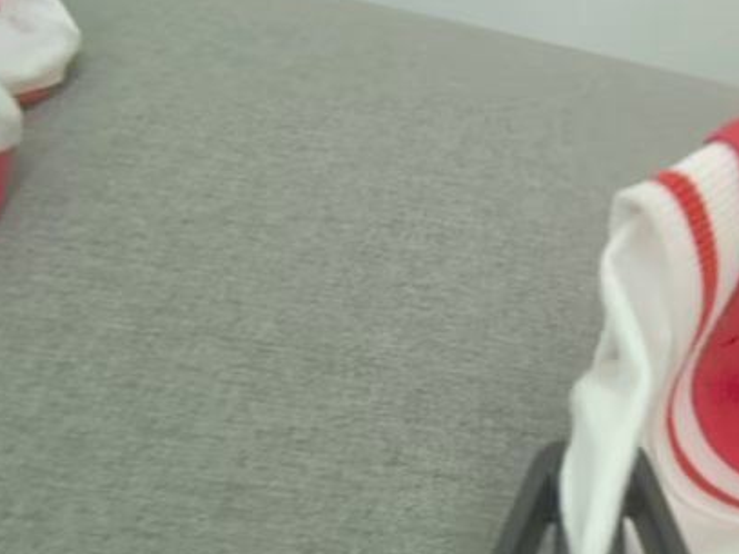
Question: depth of pixel (554, 35)
Answer in centimetres. Reply in plain English.
Answer: 60.6 centimeters or so.

Question: Guess how far pixel (512, 122) is from the lens. Answer in centimetres. Reply in plain English.
Answer: About 31.6 centimeters from the camera.

Question: which one closer to camera, pixel (531, 28) or pixel (169, 318)? Reply in plain English.
Answer: pixel (169, 318)

Question: Is pixel (360, 158) or is pixel (416, 346) the farther one from the camera? Reply in plain English.
Answer: Pixel (360, 158) is deeper.

Question: distance camera pixel (19, 144)
Answer in centimetres. Reply in plain English.
Answer: I'd estimate 27.1 centimeters.

Question: Estimate the distance that separates pixel (19, 144) and pixel (554, 35). Answer in centimetres. Reply in plain English.
Answer: About 41.8 centimeters.

Question: How far apart are pixel (512, 122) and pixel (360, 158) in real space, point to point, in centimetres? Reply in plain English.
Answer: Estimated: 6.5 centimeters.

